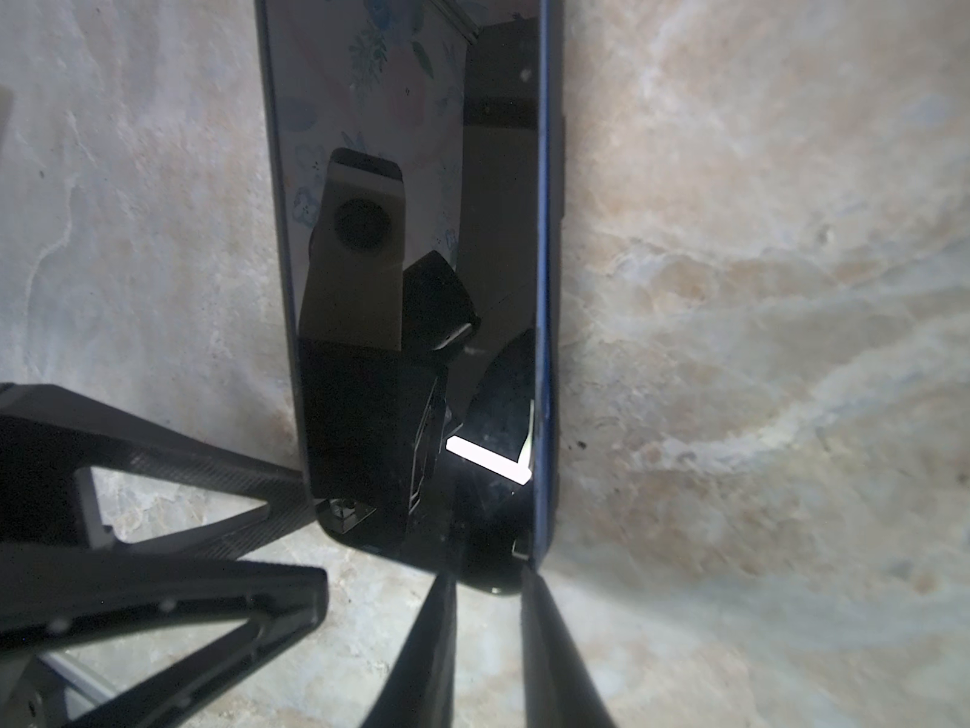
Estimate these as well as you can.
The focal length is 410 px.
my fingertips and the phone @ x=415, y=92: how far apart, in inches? About 4.3 inches from the phone @ x=415, y=92.
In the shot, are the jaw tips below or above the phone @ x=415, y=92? In the shot, the jaw tips are below the phone @ x=415, y=92.
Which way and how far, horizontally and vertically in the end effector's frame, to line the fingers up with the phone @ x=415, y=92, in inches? Go 0.6 inches left and 3.8 inches up.
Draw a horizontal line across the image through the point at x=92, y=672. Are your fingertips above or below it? The fingertips appear above the point at x=92, y=672 in the image.
